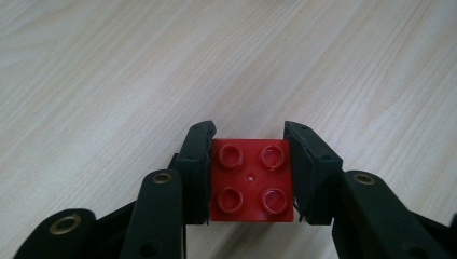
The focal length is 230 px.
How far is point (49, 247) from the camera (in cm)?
5.1
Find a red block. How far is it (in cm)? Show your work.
Position in the image: (251, 175)
Edge pixels: (251, 139), (251, 221)
Apparent size = 221 - 139 = 82 px
Physical size ≈ 2.9 cm
Depth = focal length × physical size / apparent size = 230 × 2.9 / 82 = 8.1 cm
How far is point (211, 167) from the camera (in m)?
0.086
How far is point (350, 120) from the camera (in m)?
0.119
